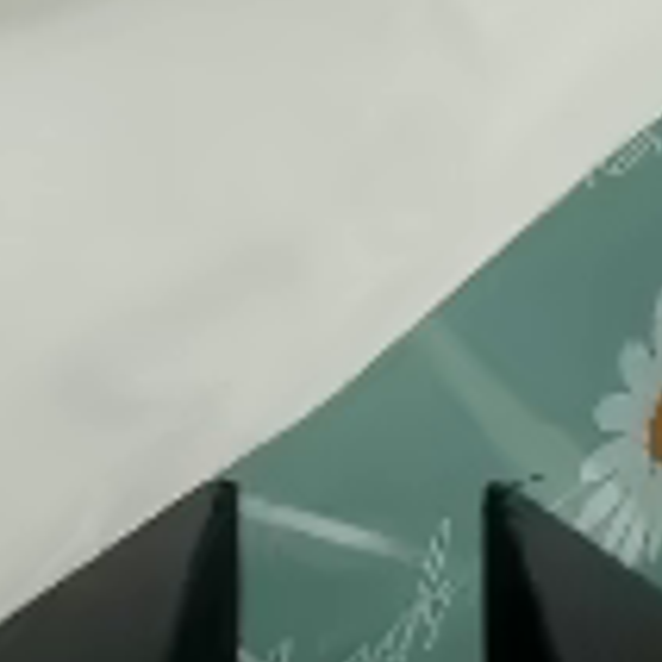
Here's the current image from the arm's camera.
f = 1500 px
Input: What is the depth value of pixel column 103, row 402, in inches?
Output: 12.1 inches
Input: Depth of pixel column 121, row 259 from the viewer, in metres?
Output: 0.296 metres
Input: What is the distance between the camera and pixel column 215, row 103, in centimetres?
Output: 30.0 centimetres
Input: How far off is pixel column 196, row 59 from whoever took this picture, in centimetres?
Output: 29.1 centimetres
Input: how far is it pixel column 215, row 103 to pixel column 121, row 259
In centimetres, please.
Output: 3.6 centimetres
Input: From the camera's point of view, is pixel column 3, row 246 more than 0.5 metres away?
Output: Nope
